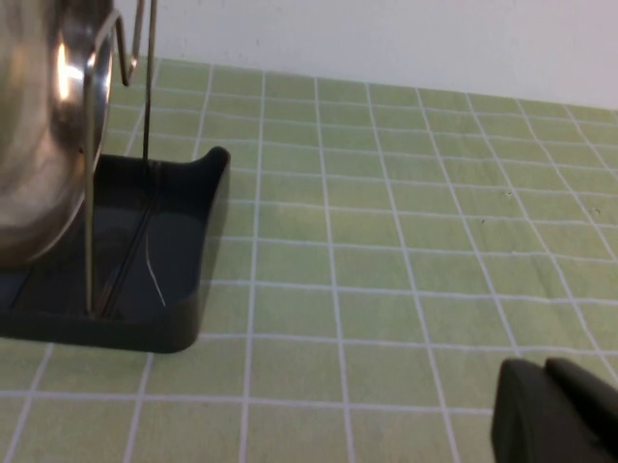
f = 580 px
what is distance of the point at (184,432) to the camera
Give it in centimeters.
28.2
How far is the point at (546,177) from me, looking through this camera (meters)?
0.510
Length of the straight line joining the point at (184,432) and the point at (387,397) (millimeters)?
107
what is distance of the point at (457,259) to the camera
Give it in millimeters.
409
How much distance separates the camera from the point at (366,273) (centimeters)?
38.5
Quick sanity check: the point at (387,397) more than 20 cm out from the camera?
yes
